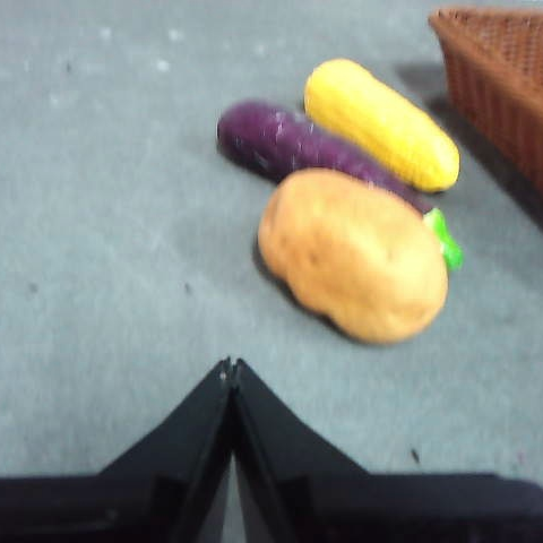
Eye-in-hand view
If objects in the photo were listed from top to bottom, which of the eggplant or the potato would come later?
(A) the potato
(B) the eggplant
(A) the potato
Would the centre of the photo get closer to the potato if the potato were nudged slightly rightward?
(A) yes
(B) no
(B) no
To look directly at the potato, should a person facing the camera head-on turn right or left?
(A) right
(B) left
(B) left
